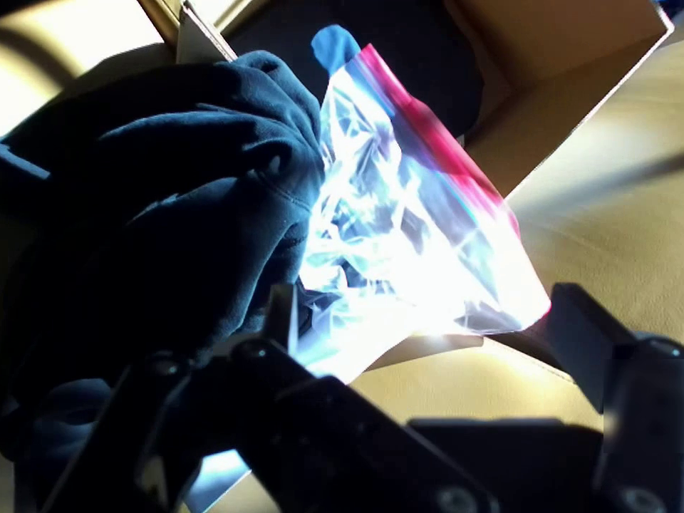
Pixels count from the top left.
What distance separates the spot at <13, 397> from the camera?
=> Looks like 39 cm.
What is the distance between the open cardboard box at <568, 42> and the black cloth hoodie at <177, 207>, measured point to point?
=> Roughly 55 cm in a straight line.
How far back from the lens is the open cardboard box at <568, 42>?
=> It's roughly 65 cm from the lens.
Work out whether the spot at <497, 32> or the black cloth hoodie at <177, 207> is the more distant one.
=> The spot at <497, 32>, by depth.
